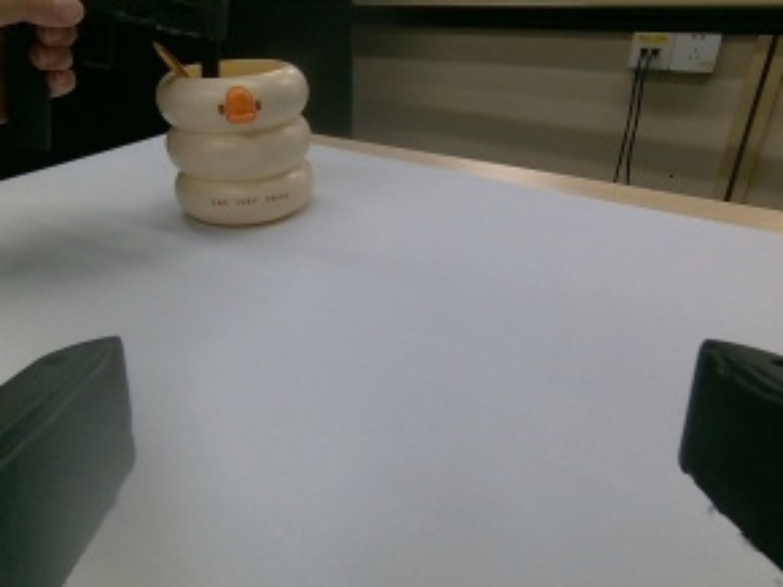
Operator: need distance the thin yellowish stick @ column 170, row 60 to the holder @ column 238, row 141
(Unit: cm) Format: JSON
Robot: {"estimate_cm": 6.3}
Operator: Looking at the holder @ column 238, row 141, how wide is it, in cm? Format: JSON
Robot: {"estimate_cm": 9.7}
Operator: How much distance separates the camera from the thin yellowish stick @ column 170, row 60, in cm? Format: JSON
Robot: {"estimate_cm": 36.3}
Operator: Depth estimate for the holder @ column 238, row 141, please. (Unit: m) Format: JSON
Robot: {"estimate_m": 0.376}
